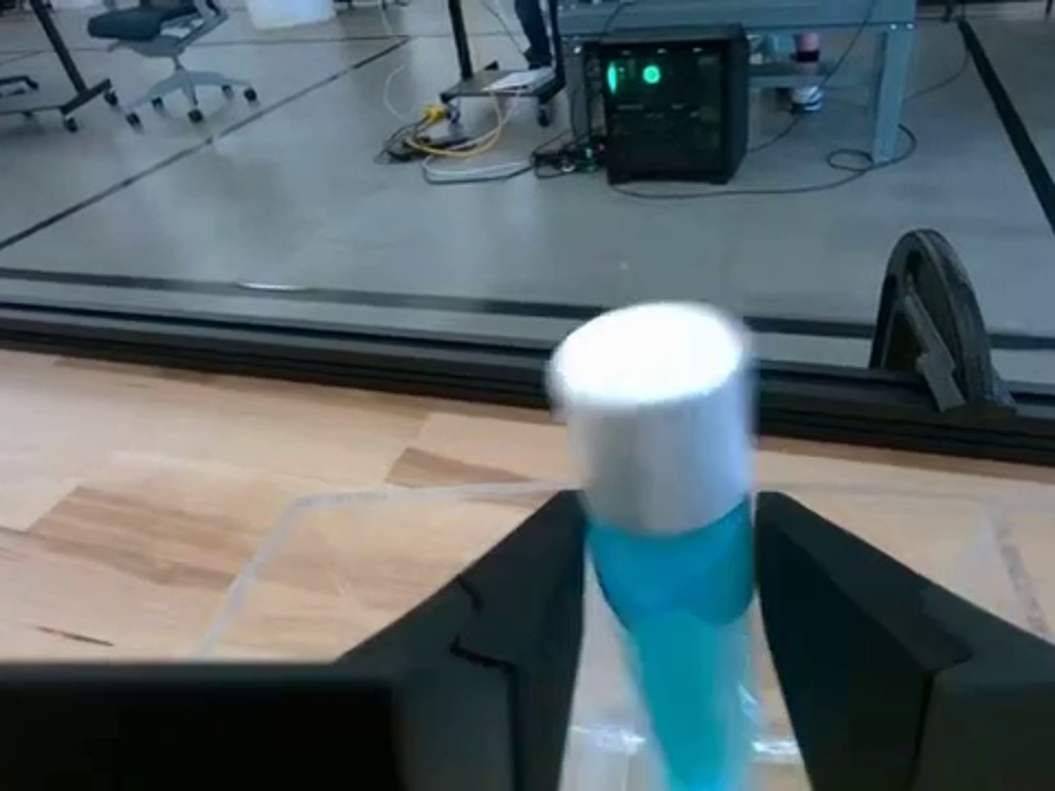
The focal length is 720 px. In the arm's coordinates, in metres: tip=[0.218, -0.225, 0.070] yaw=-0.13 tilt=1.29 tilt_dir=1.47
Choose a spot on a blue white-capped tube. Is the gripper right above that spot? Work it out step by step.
Blue white-capped tube: pixel (664, 495)
Spot straight below the gripper: (671, 519)
Offset right in the image: about -0.001 m
Offset up in the image: about -0.012 m (as if seen from straight overhead; perspective puts the point's pixel above the landing spot)
Image right, in the arm's axes = (cos(yaw), sin(yaw)) = (cos(-0.13), sin(-0.13)) = (0.992, -0.130)
Image up, in the arm's axes = (-sin(yaw), cos(yaw)) = (0.130, 0.992)
Move = offset right * image right + offset up * image up = -0.001 * (0.992, -0.130) + (-0.012) * (0.130, 0.992) = (-0.003, -0.012) m
New position = tip + move = (0.218, -0.225) + (-0.003, -0.012) = (0.215, -0.237) m
Distance to move = sqrt((-0.003)^2 + (-0.012)^2) = 0.012 m
Lined up (within 0.02 m)? 0.012 < 0.02, so yes
